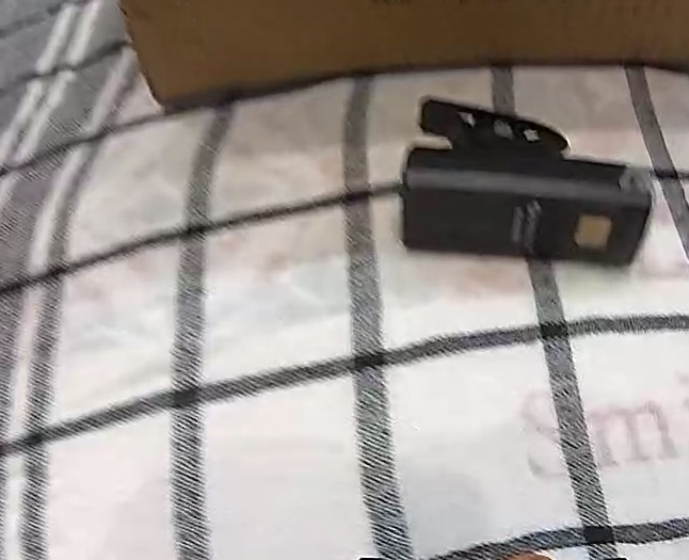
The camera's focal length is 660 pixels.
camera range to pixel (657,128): 21.3 centimeters.
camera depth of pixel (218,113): 23.6 centimeters.
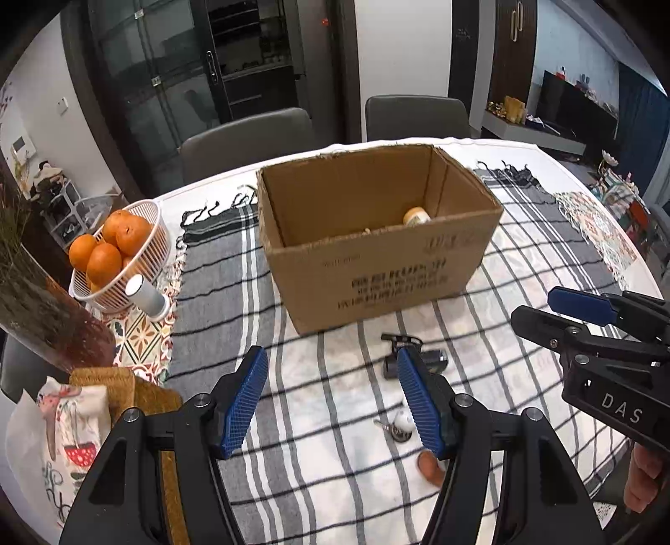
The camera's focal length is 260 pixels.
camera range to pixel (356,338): 30.3 centimeters.
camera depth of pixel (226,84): 215.5 centimeters.
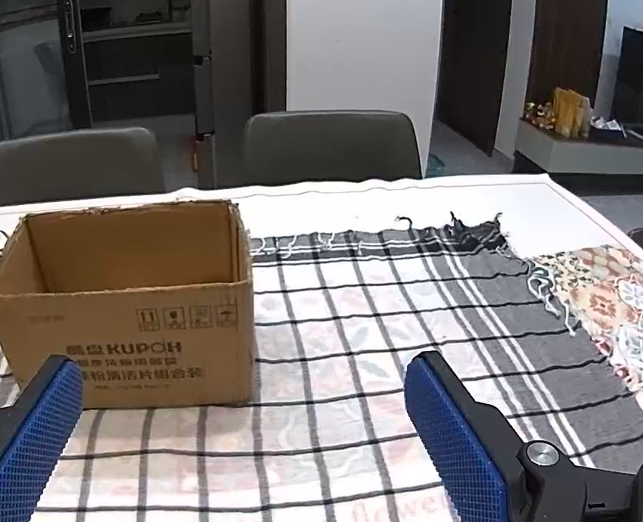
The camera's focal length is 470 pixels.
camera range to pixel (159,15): 311.5 centimeters.
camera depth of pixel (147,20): 305.0 centimeters.
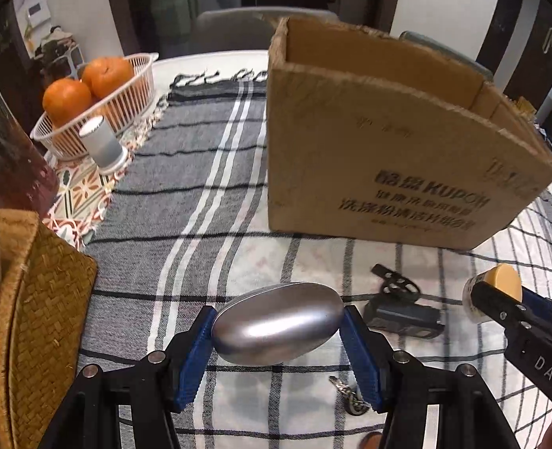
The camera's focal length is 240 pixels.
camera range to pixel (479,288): 11.3 centimeters.
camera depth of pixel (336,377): 15.6 centimeters.
